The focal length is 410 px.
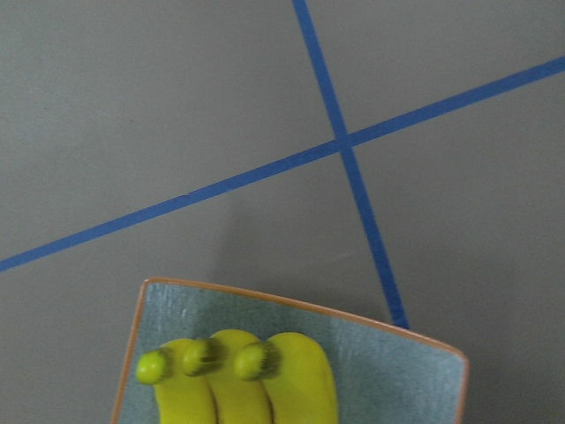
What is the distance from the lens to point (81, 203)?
36.4cm

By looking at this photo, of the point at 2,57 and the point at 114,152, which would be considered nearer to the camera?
the point at 114,152

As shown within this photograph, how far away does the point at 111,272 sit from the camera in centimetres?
35.3

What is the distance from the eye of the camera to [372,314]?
0.993 feet

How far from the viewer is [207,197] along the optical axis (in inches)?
13.30

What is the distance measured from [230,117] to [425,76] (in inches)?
6.09

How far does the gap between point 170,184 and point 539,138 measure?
282 mm

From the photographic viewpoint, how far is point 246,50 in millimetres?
339

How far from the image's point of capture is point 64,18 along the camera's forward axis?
1.252 feet

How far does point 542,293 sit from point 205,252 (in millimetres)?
248

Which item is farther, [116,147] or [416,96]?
[116,147]

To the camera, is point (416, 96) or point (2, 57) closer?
point (416, 96)

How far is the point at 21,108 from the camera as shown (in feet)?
1.265

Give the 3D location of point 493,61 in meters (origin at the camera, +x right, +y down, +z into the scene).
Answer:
(0.153, -0.110, 0.296)

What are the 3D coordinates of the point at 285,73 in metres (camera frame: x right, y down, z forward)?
(0.003, -0.113, 0.330)

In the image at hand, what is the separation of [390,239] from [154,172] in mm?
203

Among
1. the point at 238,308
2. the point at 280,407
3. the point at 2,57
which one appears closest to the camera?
the point at 280,407

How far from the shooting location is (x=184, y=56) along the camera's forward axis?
35.1cm

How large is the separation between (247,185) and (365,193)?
0.308 feet

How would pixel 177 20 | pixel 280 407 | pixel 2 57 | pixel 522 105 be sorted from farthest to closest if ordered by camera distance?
pixel 2 57, pixel 177 20, pixel 522 105, pixel 280 407

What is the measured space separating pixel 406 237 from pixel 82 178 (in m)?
0.281

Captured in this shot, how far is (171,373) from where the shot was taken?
206 millimetres

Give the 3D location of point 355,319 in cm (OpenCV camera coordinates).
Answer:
(4.4, 6.4, 24.9)
